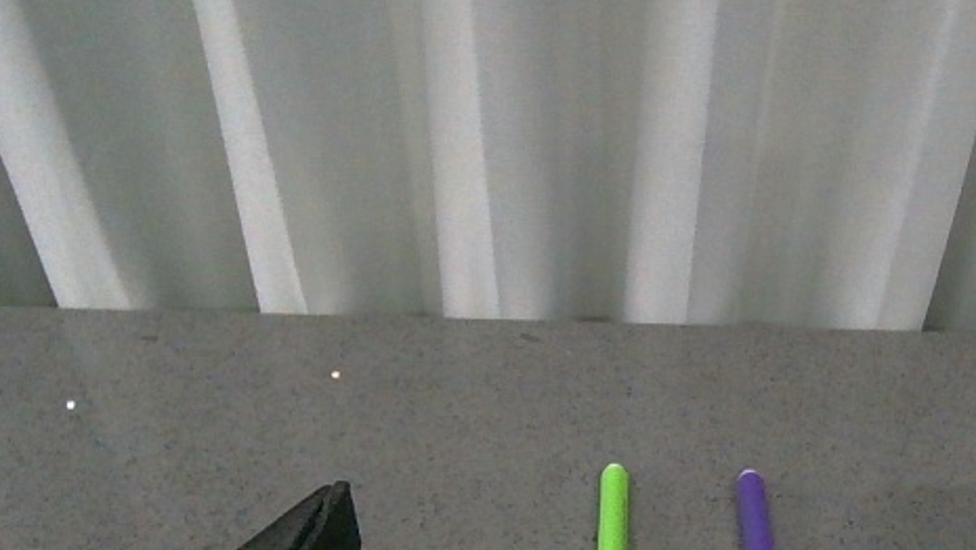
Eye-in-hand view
Q: How far is the purple pen at (752, 511) beyond where the jaws currently end, along the gripper axis?
A: I'd say 11.2 in.
Q: How far is the lime-green marker at (613, 525) beyond where the jaws currently end, along the gripper axis?
A: I'd say 10.6 in.
Q: The lime-green marker at (613, 525) relative to the end effector axis, up/down, as seen from the wrist camera?
A: Move 9.7 in down.
Q: Give the lateral move that would center the gripper on the lime-green marker at (613, 525).
A: Just about 0.3 in left.
Q: How far should you strafe to line up with the purple pen at (752, 511)?
A: Something like 2.8 in right.
